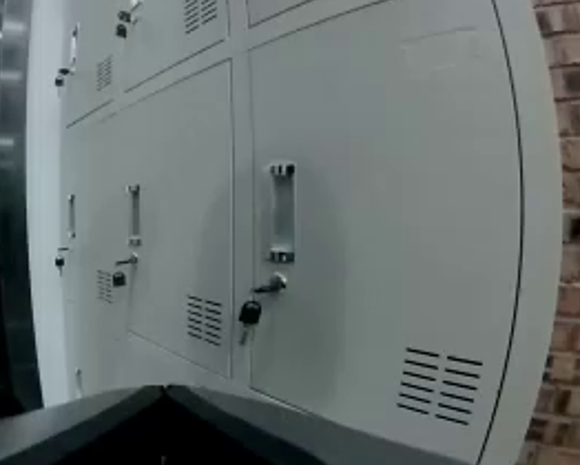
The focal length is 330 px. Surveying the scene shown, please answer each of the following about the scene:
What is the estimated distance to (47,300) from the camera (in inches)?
29.33

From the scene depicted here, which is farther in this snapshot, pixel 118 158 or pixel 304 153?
pixel 118 158

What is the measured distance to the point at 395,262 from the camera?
317mm

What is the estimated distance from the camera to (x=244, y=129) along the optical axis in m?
0.407

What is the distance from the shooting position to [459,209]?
0.940 ft

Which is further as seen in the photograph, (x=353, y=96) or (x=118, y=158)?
(x=118, y=158)

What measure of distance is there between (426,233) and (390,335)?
98 millimetres

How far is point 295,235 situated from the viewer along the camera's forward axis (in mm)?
374

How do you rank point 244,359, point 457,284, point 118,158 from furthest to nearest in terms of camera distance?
point 118,158 > point 244,359 > point 457,284

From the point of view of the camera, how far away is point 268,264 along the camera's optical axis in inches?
15.53

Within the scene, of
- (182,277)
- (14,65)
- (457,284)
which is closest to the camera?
(457,284)

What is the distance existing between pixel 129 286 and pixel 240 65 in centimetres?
42.9

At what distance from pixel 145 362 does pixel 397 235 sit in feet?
1.574

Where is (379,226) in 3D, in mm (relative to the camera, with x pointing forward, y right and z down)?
(324, 84, -5)

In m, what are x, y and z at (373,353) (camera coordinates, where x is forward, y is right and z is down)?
(0.329, 0.084, 0.115)

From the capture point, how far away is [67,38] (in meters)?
0.719

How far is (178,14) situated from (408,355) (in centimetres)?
56.4

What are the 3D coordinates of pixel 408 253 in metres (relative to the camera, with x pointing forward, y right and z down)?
(0.311, 0.106, 0.018)

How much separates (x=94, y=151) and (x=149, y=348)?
44.3 cm

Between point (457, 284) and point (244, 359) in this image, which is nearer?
point (457, 284)

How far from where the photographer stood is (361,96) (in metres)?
0.327

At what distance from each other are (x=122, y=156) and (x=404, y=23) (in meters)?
0.503

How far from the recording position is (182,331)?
1.587 ft
